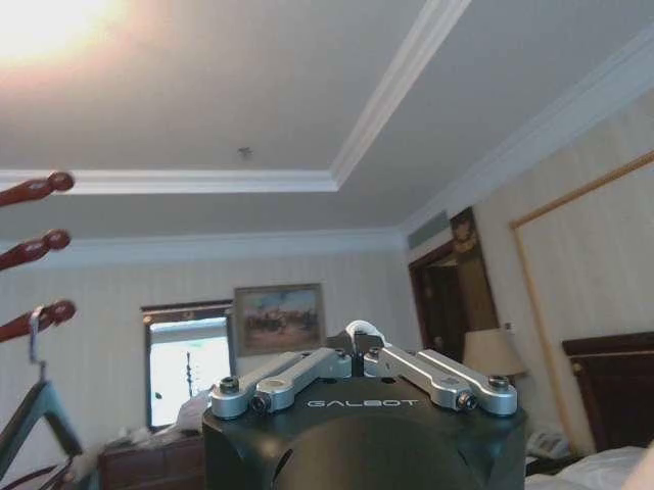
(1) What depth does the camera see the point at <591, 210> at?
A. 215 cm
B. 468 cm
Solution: A.
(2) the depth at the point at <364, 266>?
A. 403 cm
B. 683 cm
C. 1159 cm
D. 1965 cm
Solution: A.
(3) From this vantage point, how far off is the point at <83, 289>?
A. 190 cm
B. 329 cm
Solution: B.
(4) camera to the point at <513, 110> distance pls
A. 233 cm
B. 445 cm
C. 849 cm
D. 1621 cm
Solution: A.
